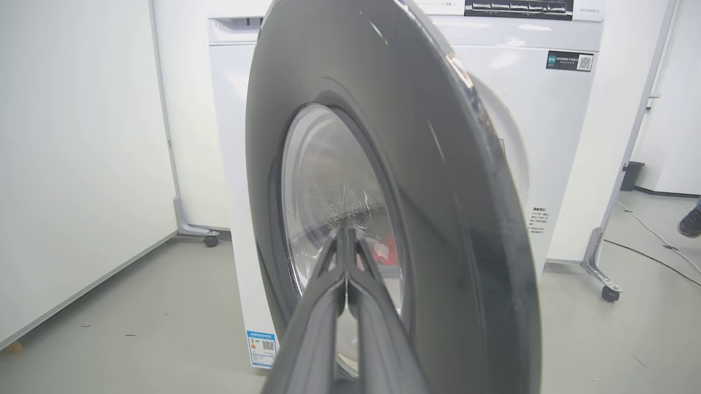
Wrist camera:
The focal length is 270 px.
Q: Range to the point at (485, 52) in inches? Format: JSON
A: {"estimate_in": 15}
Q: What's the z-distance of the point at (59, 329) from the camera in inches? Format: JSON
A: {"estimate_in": 29}
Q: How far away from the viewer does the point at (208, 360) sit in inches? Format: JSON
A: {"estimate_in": 27}
